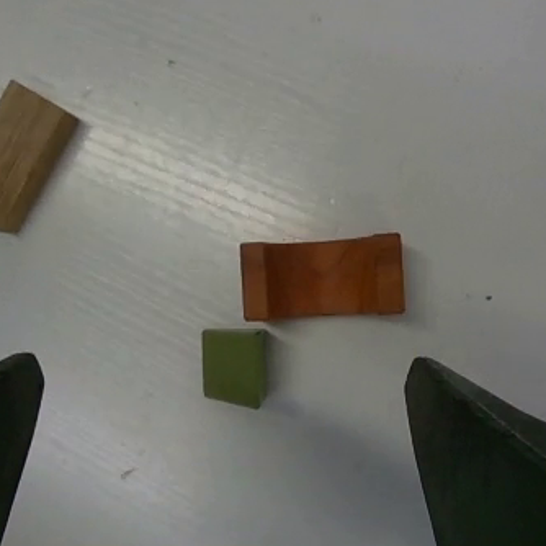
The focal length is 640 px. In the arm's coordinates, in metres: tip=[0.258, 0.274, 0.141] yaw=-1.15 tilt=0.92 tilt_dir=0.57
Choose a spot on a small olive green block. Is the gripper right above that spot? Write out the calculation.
Small olive green block: at (232, 352)
Where the gripper would land: (289, 346)
Offset right in the picture ≈ -0.021 m
Offset up in the picture ≈ -0.001 m
Picture right, in the arm's axes = (cos(yaw), sin(yaw)) = (cos(-1.15), sin(-1.15)) = (0.408, -0.913)
Picture up, in the arm's axes = (-sin(yaw), cos(yaw)) = (0.913, 0.408)
Move = offset right × picture right + offset up × picture up = -0.021 × (0.408, -0.913) + (-0.001) × (0.913, 0.408) = (-0.009, 0.019) m
New position = tip + move = (0.258, 0.274) + (-0.009, 0.019) = (0.249, 0.293) m
Distance to move = √((-0.009)² + 0.019²) = 0.021 m
Lined up (within 0.02 m)? 0.021 ≥ 0.02, so no
